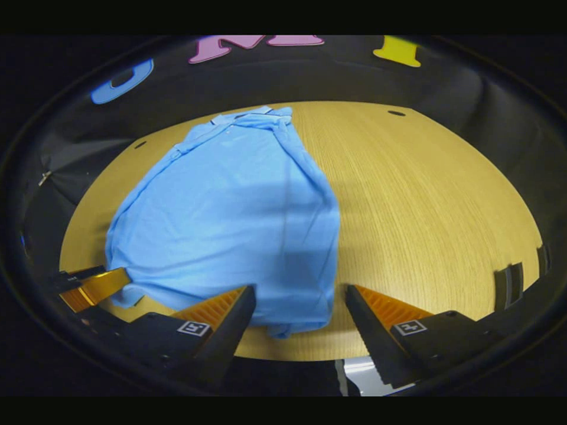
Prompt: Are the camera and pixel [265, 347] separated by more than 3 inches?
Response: yep

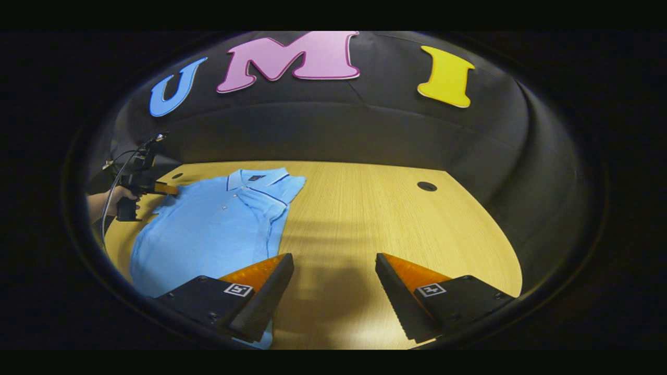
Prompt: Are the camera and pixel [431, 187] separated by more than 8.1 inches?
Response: yep

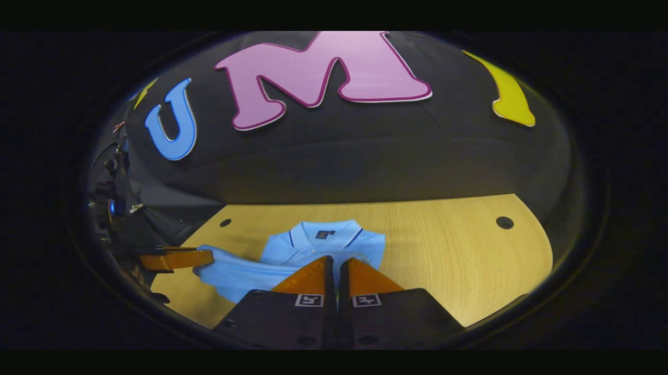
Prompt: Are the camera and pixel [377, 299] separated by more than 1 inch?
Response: yep

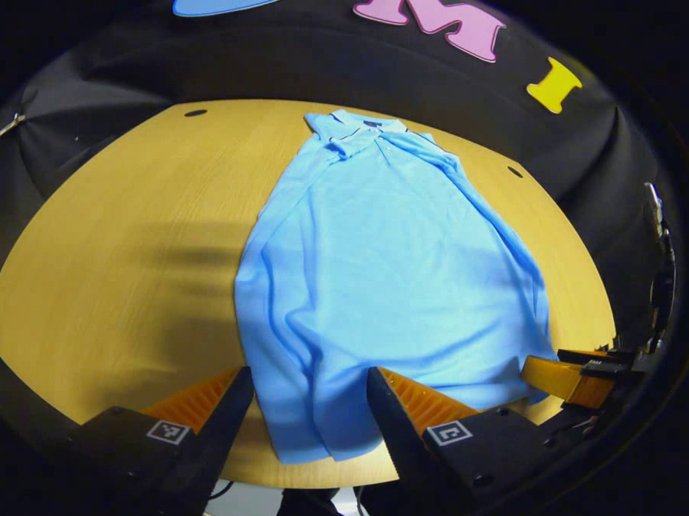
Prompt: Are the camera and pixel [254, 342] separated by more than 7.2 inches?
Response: nope

